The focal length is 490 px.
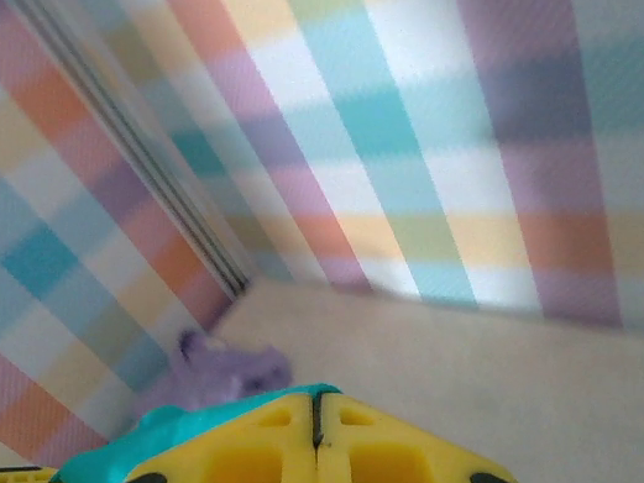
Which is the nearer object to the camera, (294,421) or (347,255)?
(294,421)

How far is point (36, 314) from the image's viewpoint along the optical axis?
0.732 metres

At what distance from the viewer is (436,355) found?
0.652 meters

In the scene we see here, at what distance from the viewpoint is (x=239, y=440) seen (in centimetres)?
7.2

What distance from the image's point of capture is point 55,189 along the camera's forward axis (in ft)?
2.451

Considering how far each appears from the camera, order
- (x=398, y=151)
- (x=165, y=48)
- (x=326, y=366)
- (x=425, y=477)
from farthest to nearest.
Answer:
(x=326, y=366)
(x=165, y=48)
(x=398, y=151)
(x=425, y=477)

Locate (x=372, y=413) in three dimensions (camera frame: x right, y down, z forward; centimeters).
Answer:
(0.8, 2.9, 8.1)

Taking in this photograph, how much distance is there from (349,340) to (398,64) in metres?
0.414

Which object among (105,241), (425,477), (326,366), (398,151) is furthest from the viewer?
(105,241)

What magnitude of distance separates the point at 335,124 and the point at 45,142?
0.466 metres

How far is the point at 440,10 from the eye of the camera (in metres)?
0.435

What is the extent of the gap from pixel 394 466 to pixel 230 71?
0.619 meters

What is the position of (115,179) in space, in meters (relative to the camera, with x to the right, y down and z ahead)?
(-0.355, -0.106, 0.824)

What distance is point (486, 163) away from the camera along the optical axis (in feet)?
1.718

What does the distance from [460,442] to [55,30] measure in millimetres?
805

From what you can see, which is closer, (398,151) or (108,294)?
(398,151)

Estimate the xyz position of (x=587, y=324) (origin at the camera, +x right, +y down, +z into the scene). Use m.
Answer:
(0.323, 0.101, 0.595)

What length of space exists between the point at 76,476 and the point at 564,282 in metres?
0.533

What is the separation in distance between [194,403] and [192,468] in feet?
2.278

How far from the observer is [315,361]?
739 mm

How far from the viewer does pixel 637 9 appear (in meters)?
0.363

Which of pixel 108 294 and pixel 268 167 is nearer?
pixel 268 167

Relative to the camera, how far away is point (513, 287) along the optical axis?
628 mm
